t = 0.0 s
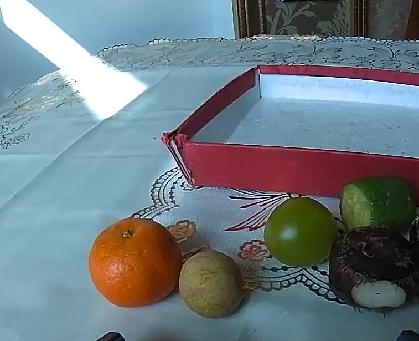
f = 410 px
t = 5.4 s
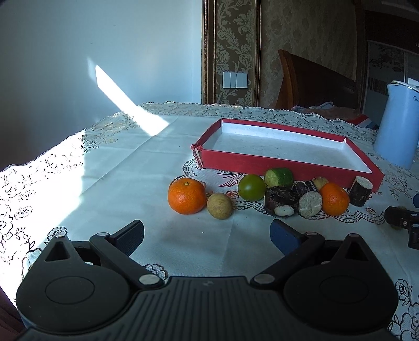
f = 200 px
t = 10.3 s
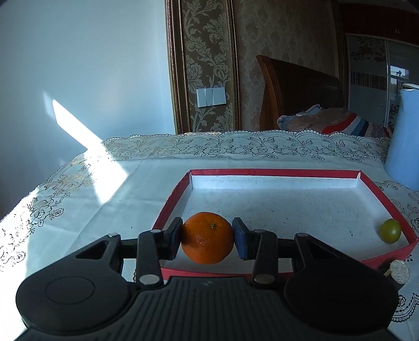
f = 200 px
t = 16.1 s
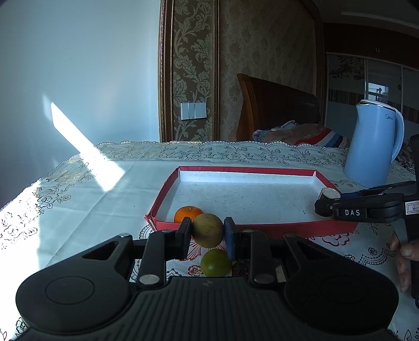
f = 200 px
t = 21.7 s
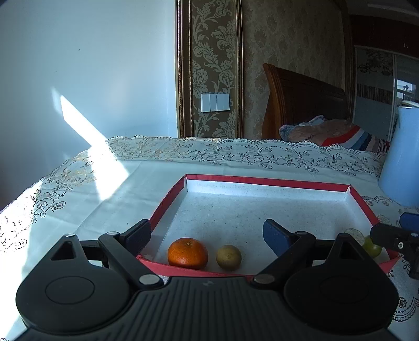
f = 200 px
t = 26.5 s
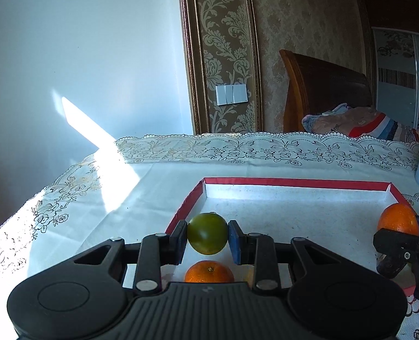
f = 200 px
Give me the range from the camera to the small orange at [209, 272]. The small orange at [209, 272] sits about 15.4 cm away.
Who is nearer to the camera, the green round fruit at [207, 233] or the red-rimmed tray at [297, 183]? the green round fruit
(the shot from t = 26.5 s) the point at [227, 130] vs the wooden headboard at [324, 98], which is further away The more distant is the wooden headboard at [324, 98].
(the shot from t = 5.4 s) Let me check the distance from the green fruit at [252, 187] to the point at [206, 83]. Close to 85.0 cm.
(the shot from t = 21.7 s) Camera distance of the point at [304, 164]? 47.0 cm from the camera.
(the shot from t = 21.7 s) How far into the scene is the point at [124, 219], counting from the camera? It's about 28.1 cm away.
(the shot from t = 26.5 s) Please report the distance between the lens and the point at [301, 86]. Somewhere near 104.7 cm.
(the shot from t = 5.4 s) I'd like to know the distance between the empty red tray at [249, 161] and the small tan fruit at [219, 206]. I get 9.9 cm.
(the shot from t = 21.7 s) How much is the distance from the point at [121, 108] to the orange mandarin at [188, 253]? Somewhere around 78.1 cm.
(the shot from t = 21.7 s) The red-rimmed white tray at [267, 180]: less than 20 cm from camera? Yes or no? No
